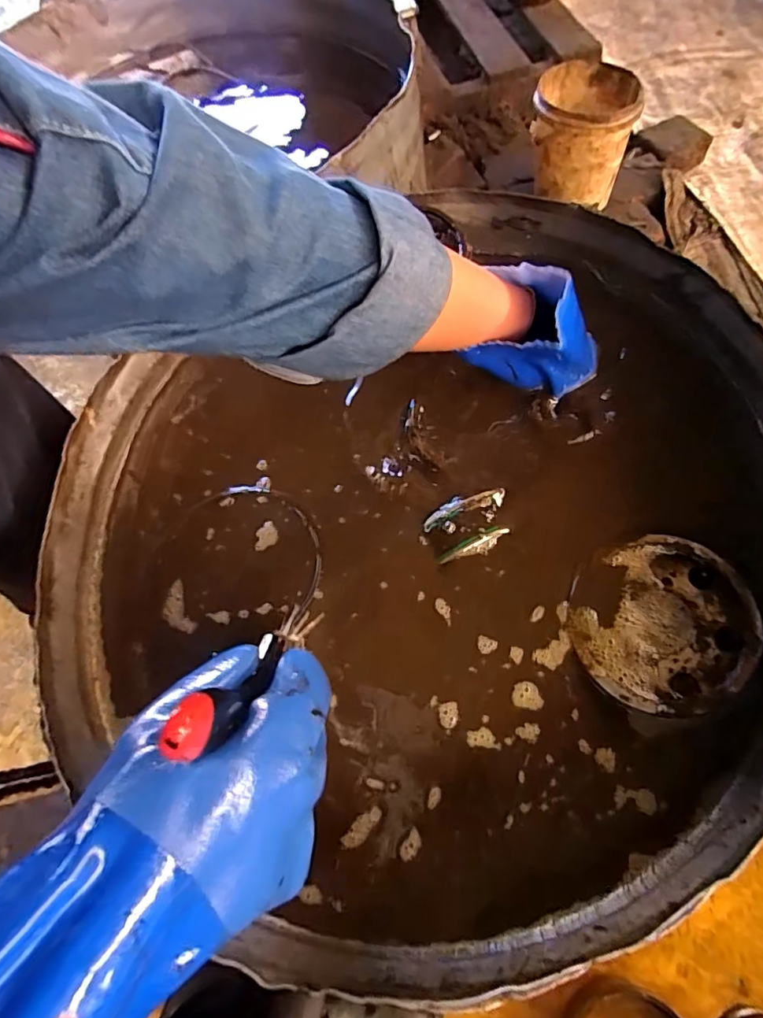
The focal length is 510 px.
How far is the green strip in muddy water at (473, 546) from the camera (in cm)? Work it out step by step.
Edge pixels: (440, 565), (509, 529)
Actual size ≈ 5.9 cm
Size in the image = √((509 − 440)² + (565 − 529)²) = 78 px
Distance from the camera = focal length × actual size ÷ size in the image = 510 × 5.9 ÷ 78 = 38.6 cm
